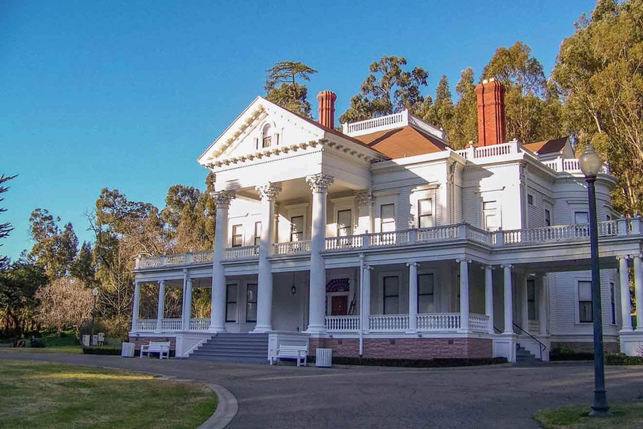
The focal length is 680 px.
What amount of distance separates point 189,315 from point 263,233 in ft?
21.6

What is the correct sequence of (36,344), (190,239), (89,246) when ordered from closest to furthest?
(36,344) → (190,239) → (89,246)

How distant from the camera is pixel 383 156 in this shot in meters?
35.7

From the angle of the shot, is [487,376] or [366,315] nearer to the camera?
[487,376]

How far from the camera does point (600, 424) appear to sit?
10.8m

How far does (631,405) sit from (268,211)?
24387mm

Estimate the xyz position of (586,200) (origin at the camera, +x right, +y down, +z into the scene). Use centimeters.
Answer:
(1423, -75, 3647)

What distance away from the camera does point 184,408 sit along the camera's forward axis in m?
13.0

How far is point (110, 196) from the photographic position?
73.5m

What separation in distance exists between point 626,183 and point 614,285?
950 cm

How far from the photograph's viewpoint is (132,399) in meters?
14.1

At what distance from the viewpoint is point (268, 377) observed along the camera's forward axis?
20.3 meters

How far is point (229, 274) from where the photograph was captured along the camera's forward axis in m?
37.1

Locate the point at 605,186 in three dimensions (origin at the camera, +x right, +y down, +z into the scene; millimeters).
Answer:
(15656, -1543, 37375)

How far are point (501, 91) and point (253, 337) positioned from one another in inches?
731

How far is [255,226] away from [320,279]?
9.01 meters

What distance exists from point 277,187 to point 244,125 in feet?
13.2

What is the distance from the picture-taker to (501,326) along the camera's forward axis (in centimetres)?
3281

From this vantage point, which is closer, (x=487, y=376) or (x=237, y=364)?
(x=487, y=376)

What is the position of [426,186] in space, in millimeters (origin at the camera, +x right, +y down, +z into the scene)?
(5255, -1378, 33969)

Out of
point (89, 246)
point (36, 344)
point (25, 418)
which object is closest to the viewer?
point (25, 418)

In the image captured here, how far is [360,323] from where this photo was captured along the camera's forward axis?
30.9 m

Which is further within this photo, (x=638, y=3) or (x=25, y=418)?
(x=638, y=3)
